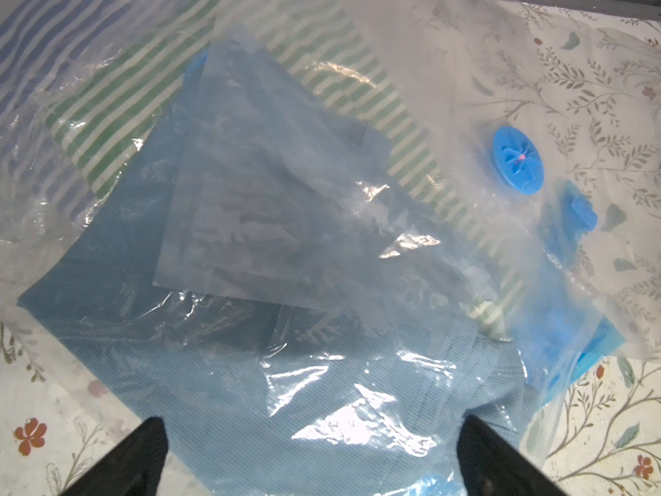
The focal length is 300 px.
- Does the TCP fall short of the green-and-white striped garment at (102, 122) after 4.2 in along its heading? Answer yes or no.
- yes
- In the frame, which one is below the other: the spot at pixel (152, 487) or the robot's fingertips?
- In the frame, the spot at pixel (152, 487) is below the robot's fingertips.
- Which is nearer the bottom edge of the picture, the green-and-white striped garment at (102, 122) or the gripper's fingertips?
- The gripper's fingertips are closer to the bottom edge than the green-and-white striped garment at (102, 122).
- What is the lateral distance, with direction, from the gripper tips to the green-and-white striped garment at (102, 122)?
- 5.6 in left, more or less.
